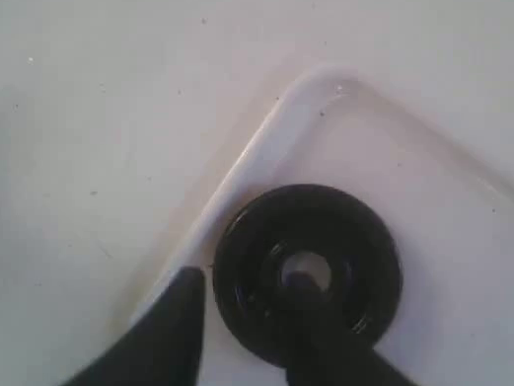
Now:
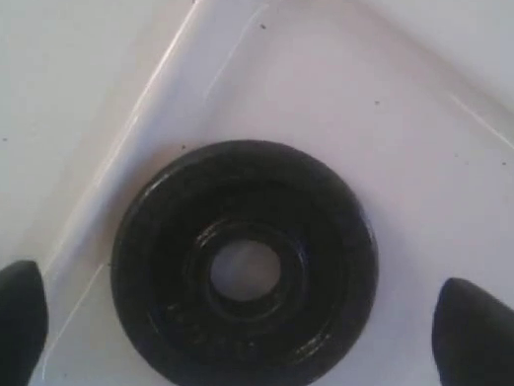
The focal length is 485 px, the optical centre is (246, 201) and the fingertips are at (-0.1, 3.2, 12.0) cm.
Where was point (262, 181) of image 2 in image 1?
[321, 211]
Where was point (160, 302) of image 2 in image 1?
[244, 294]
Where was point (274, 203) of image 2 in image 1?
[329, 227]
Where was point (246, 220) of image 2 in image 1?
[308, 237]
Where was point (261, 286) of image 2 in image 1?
[318, 285]
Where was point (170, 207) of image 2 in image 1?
[256, 226]
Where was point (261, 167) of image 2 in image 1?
[321, 201]
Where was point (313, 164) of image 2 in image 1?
[357, 203]
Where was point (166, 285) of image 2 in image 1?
[251, 280]
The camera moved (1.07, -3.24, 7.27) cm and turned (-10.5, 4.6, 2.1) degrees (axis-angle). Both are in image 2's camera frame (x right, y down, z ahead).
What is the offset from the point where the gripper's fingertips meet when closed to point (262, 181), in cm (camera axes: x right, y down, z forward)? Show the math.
In image 1: (321, 211)
Lens distortion: small
Without the rotation = (321, 211) rotated by (10.5, -4.6, -2.1) degrees = (281, 120)
Disparity in y = 120 - 181 = -61 px
Pixels from centre = 120 - 201 = -81 px
Depth = (focal length * move down - pixels from centre * move ahead) / disparity = (485 * (-3.24) - (-81) * 7.27) / (-61) = (-1571.4 - (-588.87)) / (-61) = -982.53 / (-61) = 16.1 cm
Right of the camera = (x - centre x) * depth / focal length = (262 - 246) * 16.1 / 485 = 0.5 cm
Down from the camera = (y - centre y) * depth / focal length = (181 - 201) * 16.1 / 485 = -0.7 cm
Offset = (right, down, depth) - fingertips = (0.5, -0.7, 16.1) - (-0.1, 3.2, 12.0) = (0.6, -3.9, 4.1) cm
Between the fingers? no
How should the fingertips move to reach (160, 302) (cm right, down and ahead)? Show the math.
In image 1: (244, 294)
Lens distortion: small
Without the rotation = (244, 294) rotated by (10.5, -4.6, -2.1) degrees = (207, 205)
Disparity in y = 205 - 302 = -97 px
Pixels from centre = 205 - 201 = 4 px
Depth = (focal length * move down - pixels from centre * move ahead) / disparity = (485 * (-3.24) - 4 * 7.27) / (-97) = (-1571.4 - 29.08) / (-97) = -1600.48 / (-97) = 16.5 cm
Right of the camera = (x - centre x) * depth / focal length = (160 - 246) * 16.5 / 485 = -2.9 cm
Down from the camera = (y - centre y) * depth / focal length = (302 - 201) * 16.5 / 485 = 3.4 cm
Offset = (right, down, depth) - fingertips = (-2.9, 3.4, 16.5) - (-0.1, 3.2, 12.0) = (-2.8, 0.2, 4.5) cm
Between the fingers? no
